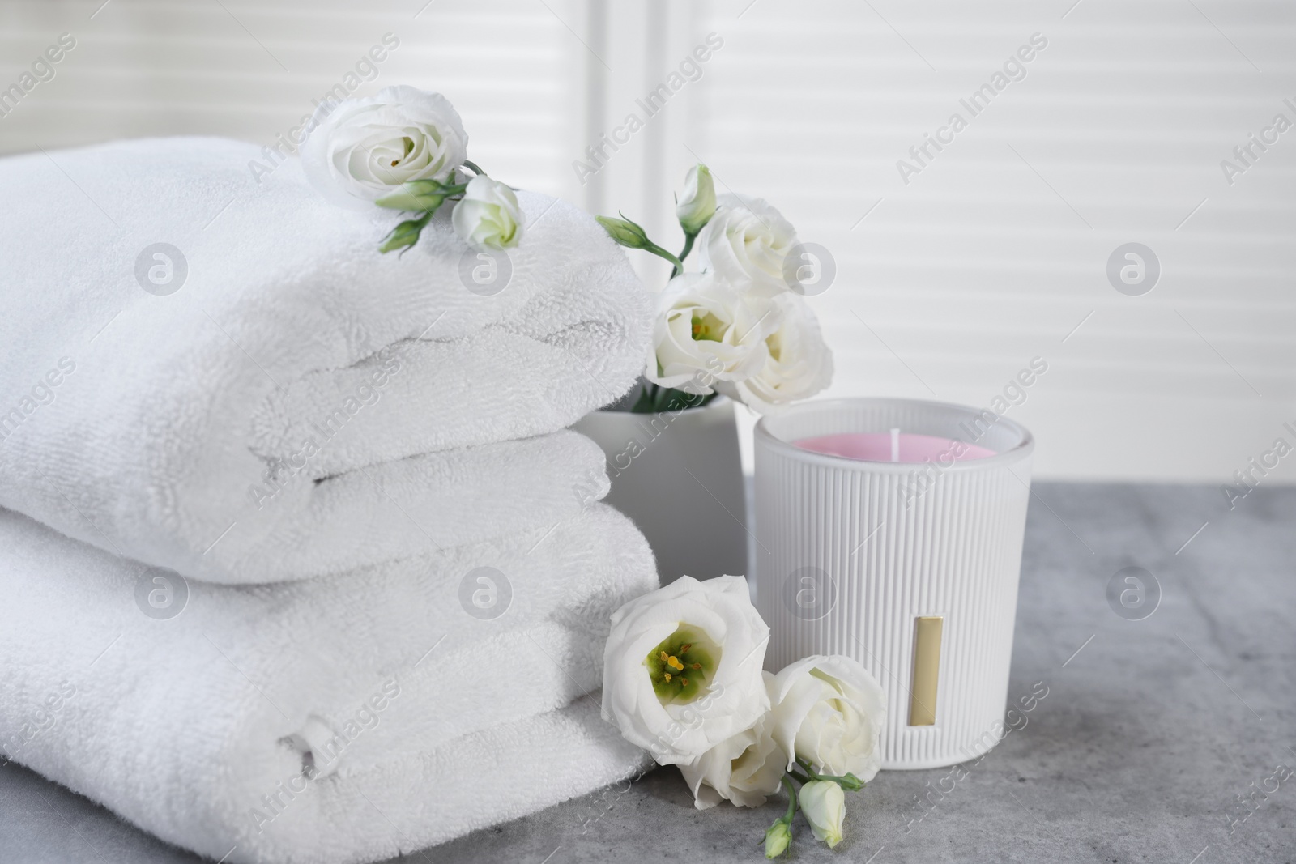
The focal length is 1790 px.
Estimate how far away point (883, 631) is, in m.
0.53
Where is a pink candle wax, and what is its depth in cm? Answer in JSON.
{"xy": [893, 446], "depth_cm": 56.5}
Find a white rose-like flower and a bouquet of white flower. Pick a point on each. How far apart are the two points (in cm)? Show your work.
White rose-like flower: at (686, 667), depth ≈ 51.0 cm
Bouquet of white flower: at (740, 706), depth ≈ 50.4 cm
Gap in the image plane ≈ 1.8 cm
Depth gap = 51.0 − 50.4 = 0.6 cm
Distance = √(gap in the image plane² + depth gap²) = √(1.8² + 0.6²) = 1.9 cm
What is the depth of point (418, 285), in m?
0.47
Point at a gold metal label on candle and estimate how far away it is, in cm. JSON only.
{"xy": [926, 669], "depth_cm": 53.3}
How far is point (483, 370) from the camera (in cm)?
48.7
